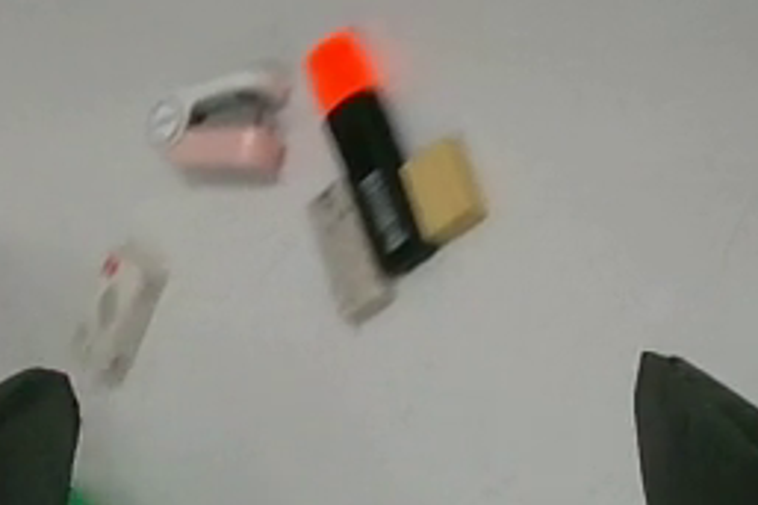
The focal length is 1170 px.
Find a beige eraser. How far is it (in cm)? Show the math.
Location: (437, 181)
Edges: (429, 147), (457, 234)
Apparent span = sqrt((457 - 429)**2 + (234 - 147)**2) = 91 px
Actual span ~ 3.5 cm
Depth = focal length * actual span / apparent span = 1170 * 3.5 / 91 = 45.0 cm
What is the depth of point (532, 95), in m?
0.43
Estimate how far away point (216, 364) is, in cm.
49.7
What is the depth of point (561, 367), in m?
0.40
